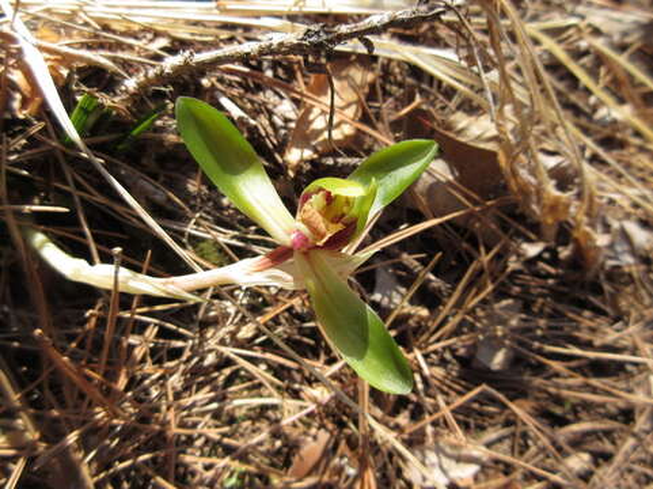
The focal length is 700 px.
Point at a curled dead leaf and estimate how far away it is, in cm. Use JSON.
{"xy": [318, 117], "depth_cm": 19.6}
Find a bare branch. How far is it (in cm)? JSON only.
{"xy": [276, 48], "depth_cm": 15.9}
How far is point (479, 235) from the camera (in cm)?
20.8
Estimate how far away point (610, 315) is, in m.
0.220
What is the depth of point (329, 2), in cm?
20.0
